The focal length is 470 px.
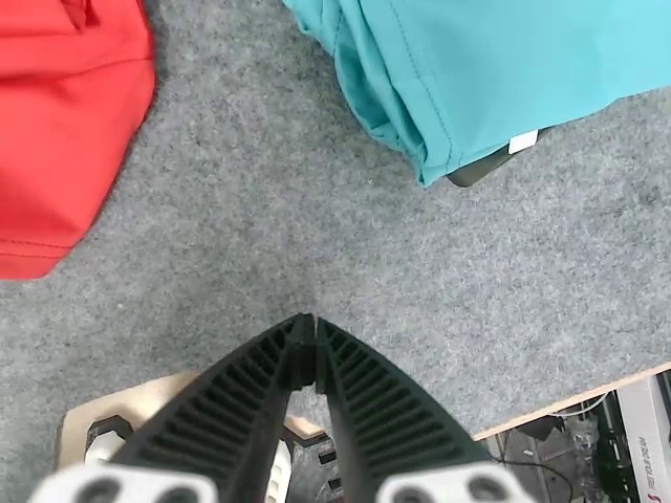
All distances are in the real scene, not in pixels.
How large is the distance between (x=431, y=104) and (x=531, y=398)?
0.611 feet

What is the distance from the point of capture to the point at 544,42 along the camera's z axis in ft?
0.640

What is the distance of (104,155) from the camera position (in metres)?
0.209

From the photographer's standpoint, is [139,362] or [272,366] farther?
[139,362]

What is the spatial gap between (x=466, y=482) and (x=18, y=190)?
219 millimetres

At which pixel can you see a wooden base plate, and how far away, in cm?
(82, 423), 24.4 cm

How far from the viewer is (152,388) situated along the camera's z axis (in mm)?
245

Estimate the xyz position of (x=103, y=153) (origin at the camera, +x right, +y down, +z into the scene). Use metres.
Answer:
(-0.106, -0.043, 0.208)

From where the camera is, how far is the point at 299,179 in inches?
9.18

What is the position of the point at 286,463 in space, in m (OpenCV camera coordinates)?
(-0.031, 0.114, 0.254)

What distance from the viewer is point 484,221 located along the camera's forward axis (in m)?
0.252

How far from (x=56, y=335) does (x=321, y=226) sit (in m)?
0.140

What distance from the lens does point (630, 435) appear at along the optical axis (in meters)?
1.108

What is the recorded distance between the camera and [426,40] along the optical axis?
0.626 ft

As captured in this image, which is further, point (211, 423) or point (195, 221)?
point (195, 221)

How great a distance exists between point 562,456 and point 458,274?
47.18 inches

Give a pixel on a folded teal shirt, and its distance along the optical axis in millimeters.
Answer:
(493, 63), 193 millimeters

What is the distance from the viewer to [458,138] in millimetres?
187

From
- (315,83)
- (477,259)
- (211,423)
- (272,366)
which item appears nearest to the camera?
(211,423)
